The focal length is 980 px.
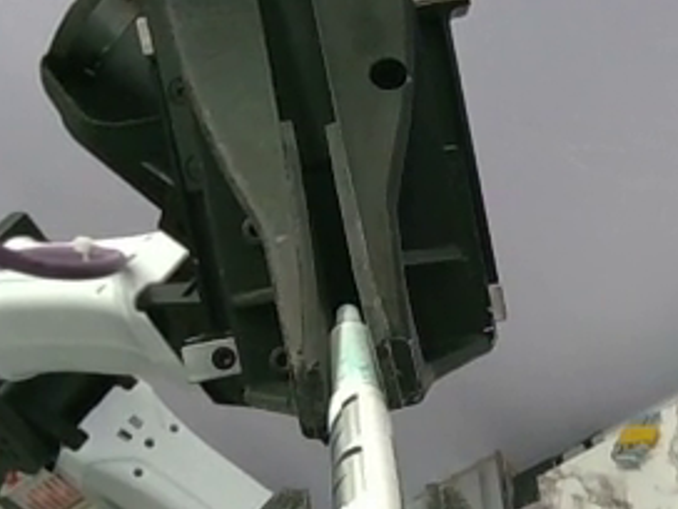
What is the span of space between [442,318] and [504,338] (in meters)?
0.615

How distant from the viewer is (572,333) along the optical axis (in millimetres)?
817

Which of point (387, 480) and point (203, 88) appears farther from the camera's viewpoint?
point (203, 88)

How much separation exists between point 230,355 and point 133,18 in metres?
0.121

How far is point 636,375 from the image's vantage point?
82.9 cm

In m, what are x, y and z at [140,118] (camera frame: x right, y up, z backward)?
(-0.060, 0.041, -0.314)

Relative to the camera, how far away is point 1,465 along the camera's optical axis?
564 mm

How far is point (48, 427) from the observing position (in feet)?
1.791

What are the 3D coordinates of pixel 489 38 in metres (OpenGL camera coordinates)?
(0.110, 0.154, -0.725)

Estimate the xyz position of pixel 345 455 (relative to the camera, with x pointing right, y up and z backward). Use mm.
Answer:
(1, -30, -142)

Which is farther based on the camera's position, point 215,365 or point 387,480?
point 215,365

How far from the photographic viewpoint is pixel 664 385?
32.69 inches

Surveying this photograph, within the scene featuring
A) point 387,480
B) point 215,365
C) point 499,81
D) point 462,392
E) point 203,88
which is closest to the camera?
point 387,480

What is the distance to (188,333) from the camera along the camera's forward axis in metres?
0.373

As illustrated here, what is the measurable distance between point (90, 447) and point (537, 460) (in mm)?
464

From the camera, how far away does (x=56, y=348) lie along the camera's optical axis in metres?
0.469

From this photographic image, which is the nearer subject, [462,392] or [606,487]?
[606,487]

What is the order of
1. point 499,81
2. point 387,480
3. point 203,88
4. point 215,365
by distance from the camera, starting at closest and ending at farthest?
point 387,480, point 203,88, point 215,365, point 499,81

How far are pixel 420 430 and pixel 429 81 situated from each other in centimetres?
66.6

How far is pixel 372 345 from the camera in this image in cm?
16.4

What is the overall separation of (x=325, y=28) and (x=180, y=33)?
0.031 metres

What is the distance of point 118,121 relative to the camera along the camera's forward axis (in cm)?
31.6

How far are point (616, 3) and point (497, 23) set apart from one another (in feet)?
0.282
